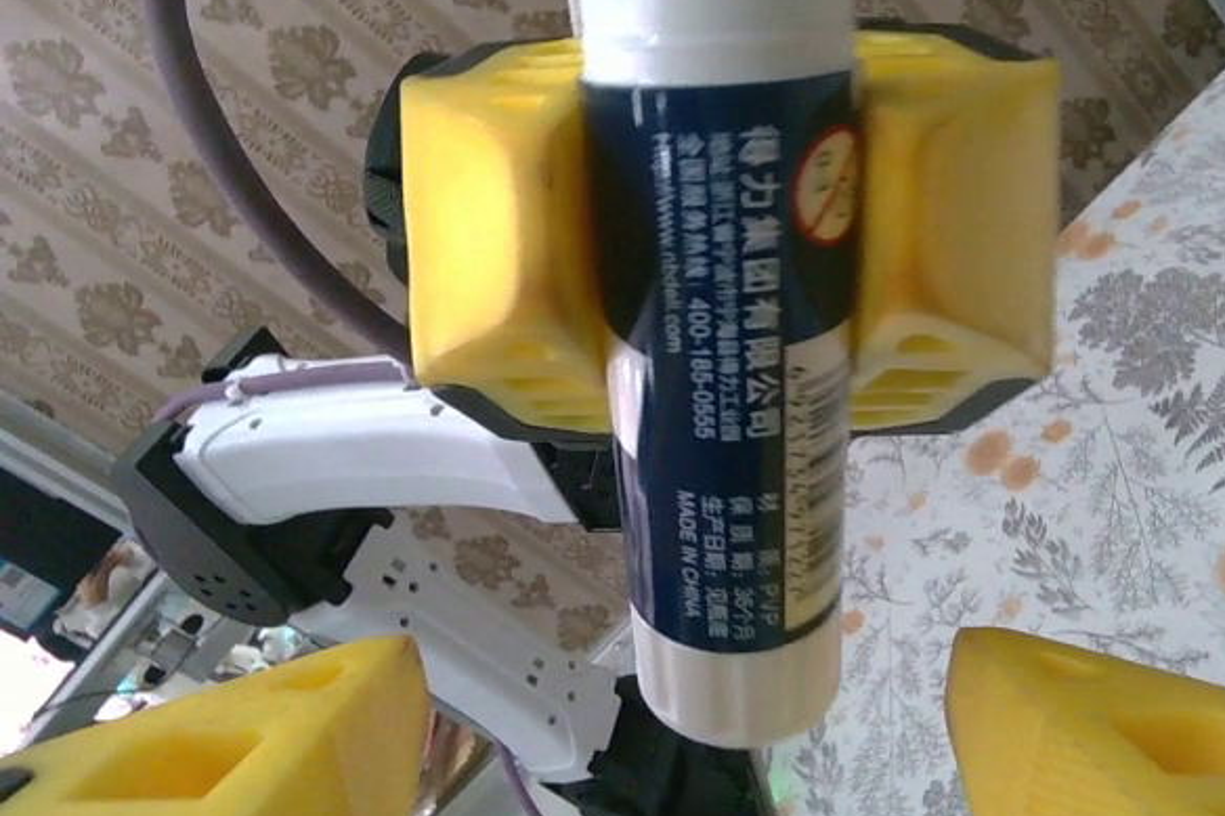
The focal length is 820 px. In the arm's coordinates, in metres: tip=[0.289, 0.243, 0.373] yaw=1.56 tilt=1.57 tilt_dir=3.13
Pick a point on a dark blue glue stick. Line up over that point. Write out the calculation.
Dark blue glue stick: pixel (724, 275)
Going straight down, the gripper lands at: (687, 670)
Gap right in the image: about 0.037 m
Gap up in the image: about -0.005 m, ignoring height (the point only appears above the landing spot because of the viewpoint)
Image right, in the arm's axes = (cos(yaw), sin(yaw)) = (cos(1.56), sin(1.56)) = (0.011, 1.000)
Image up, in the arm's axes = (-sin(yaw), cos(yaw)) = (-1.000, 0.011)
Move = gap right * image right + gap up * image up = 0.037 * (0.011, 1.000) + (-0.005) * (-1.000, 0.011) = (0.005, 0.037) m
Target = tip + move = (0.289, 0.243) + (0.005, 0.037) = (0.294, 0.280) m
Distance to move = sqrt(0.005^2 + 0.037^2) = 0.037 m
Lined up already (within 0.02 m)? 0.037 >= 0.02, so no
